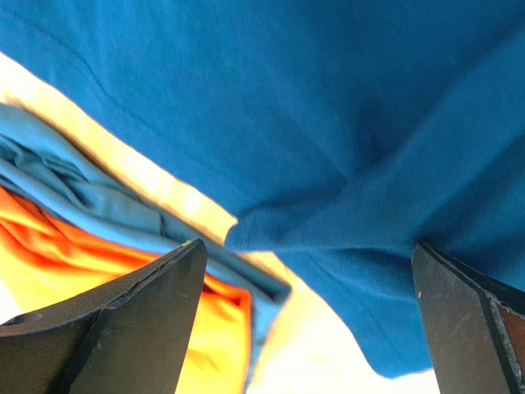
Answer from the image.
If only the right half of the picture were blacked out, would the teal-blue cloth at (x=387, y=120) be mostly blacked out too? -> Yes.
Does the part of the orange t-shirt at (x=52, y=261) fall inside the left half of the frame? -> Yes.
